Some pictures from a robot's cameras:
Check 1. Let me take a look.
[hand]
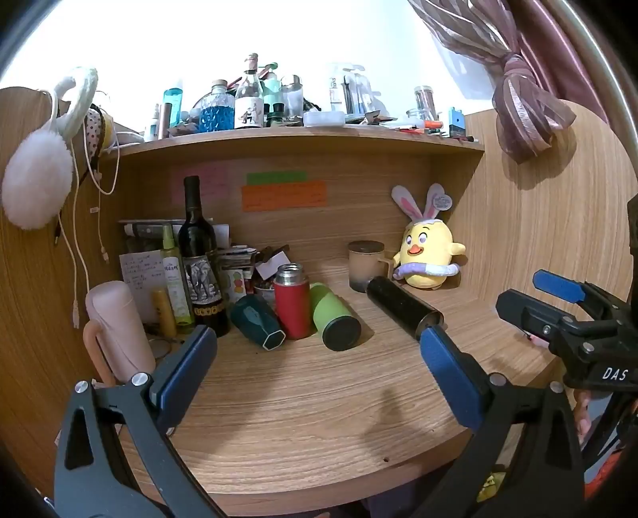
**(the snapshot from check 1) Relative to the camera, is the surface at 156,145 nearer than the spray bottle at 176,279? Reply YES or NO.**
YES

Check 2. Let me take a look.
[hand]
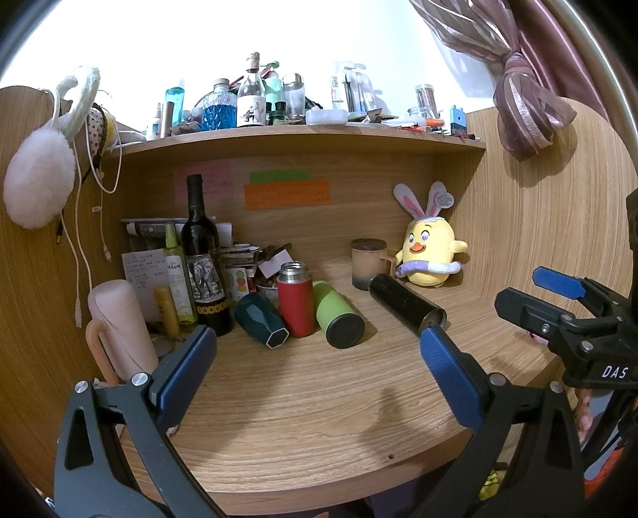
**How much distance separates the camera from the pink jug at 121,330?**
23.9 centimetres

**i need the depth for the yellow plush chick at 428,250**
54.2 centimetres

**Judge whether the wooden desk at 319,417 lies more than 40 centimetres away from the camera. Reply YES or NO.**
NO

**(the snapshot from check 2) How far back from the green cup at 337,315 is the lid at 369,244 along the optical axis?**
20.9 centimetres

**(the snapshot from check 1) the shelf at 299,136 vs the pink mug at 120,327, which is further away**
the shelf

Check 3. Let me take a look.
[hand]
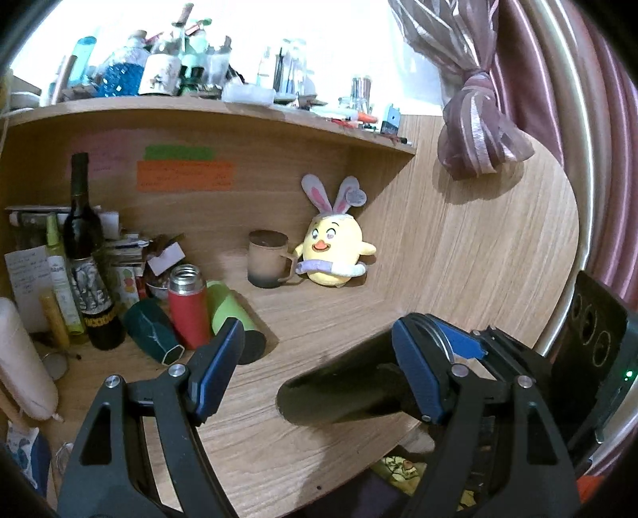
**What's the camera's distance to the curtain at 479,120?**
26.2 centimetres

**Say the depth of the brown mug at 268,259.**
51.9 centimetres

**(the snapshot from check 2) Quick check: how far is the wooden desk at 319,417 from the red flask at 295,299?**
19.7 centimetres

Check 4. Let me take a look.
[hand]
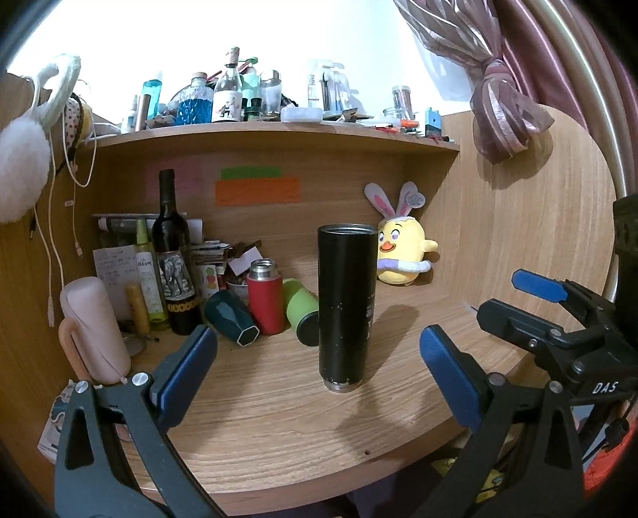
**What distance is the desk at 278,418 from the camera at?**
24.1 centimetres

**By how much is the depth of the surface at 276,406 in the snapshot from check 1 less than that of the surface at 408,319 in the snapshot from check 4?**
18.8 centimetres

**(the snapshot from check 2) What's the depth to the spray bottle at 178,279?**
39.9 centimetres

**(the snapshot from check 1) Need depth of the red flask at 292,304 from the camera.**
39.7 centimetres

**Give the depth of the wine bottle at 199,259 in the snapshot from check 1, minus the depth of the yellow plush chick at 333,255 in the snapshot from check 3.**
-17.9 centimetres

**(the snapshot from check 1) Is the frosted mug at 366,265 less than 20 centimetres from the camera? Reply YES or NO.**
NO

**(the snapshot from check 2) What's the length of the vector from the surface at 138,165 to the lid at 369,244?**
56.0 centimetres

